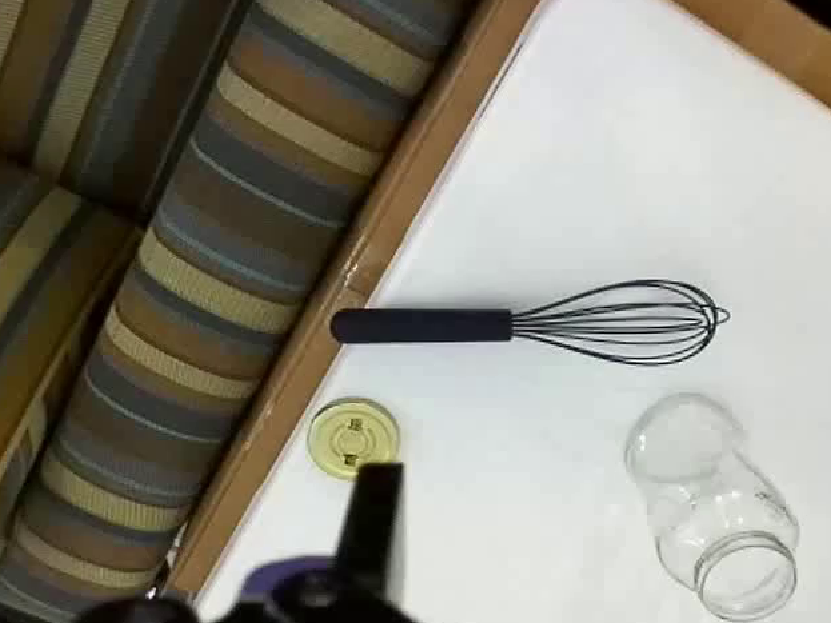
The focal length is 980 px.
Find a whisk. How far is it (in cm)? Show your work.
Position in the image: (642, 322)
Opposite edges: (331, 322), (723, 322)
Size in the image = 723 − 331 = 392 px
Real size ≈ 27.4 cm
Distance = focal length × real size / size in the image = 980 × 27.4 / 392 = 68.5 cm
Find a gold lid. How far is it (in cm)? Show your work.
Position in the image: (352, 431)
Opposite edges: (311, 453), (392, 419)
Size in the image = √((392 − 311)² + (453 − 419)²) = 88 px
Real size ≈ 6.7 cm
Distance = focal length × real size / size in the image = 980 × 6.7 / 88 = 74.6 cm
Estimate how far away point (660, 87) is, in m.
0.615
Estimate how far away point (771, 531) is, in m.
0.589
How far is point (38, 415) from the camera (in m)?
0.825
